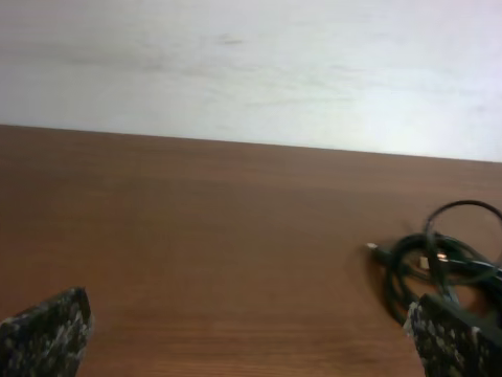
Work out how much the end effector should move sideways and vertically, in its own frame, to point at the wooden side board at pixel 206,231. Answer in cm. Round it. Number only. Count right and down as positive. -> [-6, 15]
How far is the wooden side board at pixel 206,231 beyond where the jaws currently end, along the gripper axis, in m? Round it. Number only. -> 0.26
